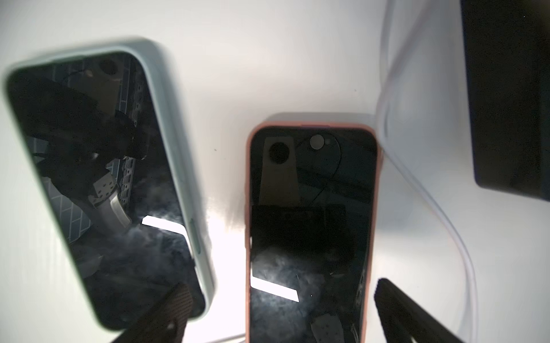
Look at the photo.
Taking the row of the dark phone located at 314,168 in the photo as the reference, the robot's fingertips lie below it.
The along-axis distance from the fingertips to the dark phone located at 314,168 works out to 3.8 cm.
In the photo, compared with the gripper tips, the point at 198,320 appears lower.
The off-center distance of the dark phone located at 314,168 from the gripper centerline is 2.1 cm to the right.
